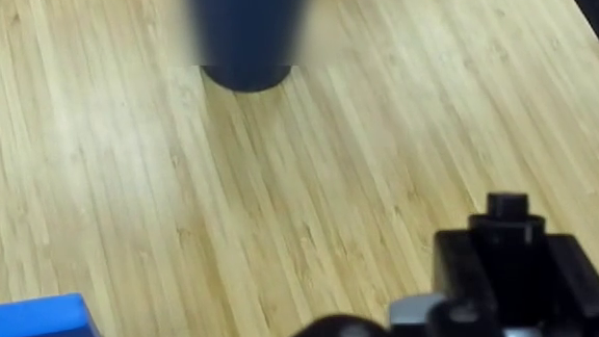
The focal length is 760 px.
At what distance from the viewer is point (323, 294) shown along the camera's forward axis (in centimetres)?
40.8

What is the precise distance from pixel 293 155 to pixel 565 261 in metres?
0.31

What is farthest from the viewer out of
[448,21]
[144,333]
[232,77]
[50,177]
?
[448,21]

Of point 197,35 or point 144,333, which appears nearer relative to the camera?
point 144,333

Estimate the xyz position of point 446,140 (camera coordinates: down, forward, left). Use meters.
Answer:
(-0.017, 0.466, -0.091)

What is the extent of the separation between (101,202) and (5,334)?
0.14 m

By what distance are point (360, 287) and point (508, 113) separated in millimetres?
158

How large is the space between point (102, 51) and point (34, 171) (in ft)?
0.29

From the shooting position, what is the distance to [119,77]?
0.47 meters

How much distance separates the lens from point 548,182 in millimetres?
456

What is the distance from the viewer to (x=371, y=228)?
16.96 inches

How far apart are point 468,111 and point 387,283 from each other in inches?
5.21

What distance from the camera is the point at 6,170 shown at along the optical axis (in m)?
0.43

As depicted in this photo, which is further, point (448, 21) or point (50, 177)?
point (448, 21)

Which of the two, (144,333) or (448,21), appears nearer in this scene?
(144,333)

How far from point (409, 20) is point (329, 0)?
0.182ft

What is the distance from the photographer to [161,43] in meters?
0.48

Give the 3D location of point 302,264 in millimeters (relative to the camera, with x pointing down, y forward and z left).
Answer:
(52, 416, -2)

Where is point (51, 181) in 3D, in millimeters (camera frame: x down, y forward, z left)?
(7, 428, 133)

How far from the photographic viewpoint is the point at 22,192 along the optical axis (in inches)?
16.65

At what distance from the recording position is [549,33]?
1.701 ft

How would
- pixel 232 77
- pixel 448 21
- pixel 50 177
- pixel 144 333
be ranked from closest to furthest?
pixel 144 333
pixel 50 177
pixel 232 77
pixel 448 21

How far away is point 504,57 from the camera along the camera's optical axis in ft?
1.65
